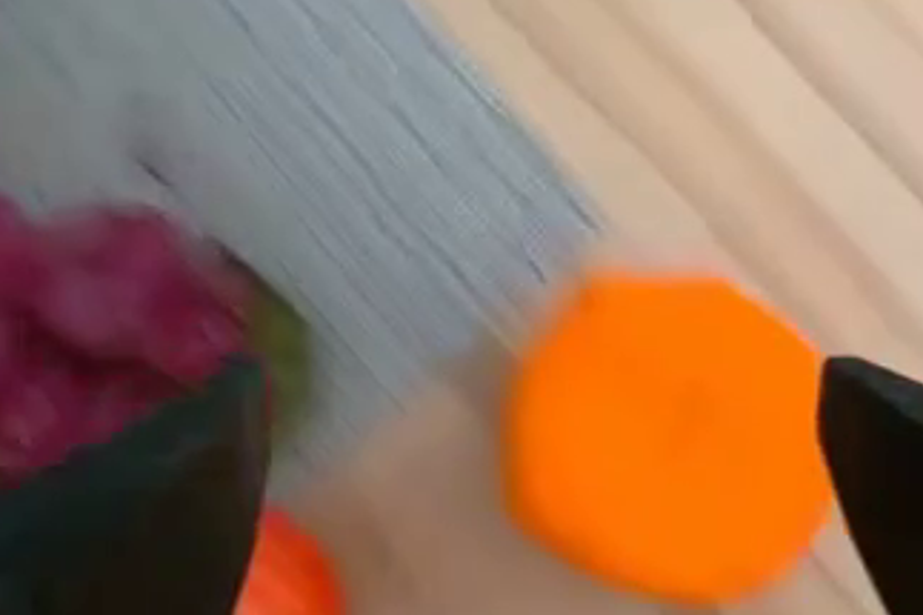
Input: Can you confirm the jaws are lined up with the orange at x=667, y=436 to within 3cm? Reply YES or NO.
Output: NO.
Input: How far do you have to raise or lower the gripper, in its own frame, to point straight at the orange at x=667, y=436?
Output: Down 5.1cm.
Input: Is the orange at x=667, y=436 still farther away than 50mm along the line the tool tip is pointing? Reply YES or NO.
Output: YES.
